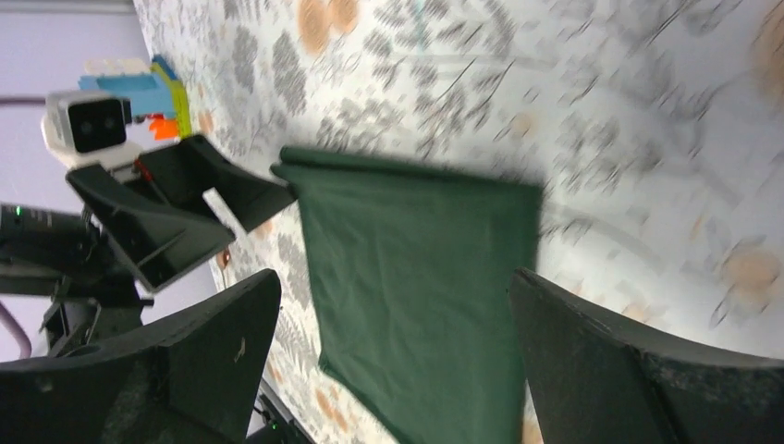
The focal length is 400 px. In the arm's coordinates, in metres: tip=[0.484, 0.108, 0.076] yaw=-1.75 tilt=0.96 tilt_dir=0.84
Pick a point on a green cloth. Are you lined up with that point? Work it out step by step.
Green cloth: pixel (420, 233)
Spot straight below the gripper: (503, 227)
Gap right in the image ≈ -0.059 m
Gap up in the image ≈ -0.026 m
Image right, in the arm's axes = (cos(yaw), sin(yaw)) = (cos(-1.75), sin(-1.75)) = (-0.178, -0.984)
Image up, in the arm's axes = (-sin(yaw), cos(yaw)) = (0.984, -0.178)
Move = gap right · image right + gap up · image up = -0.059 · (-0.178, -0.984) + (-0.026) · (0.984, -0.178) = (-0.015, 0.063) m
New position = tip + move = (0.484, 0.108) + (-0.015, 0.063) = (0.469, 0.171) m
Length of the move = √((-0.015)² + 0.063²) = 0.065 m
Lined up (within 0.02 m)? 0.065 ≥ 0.02, so no
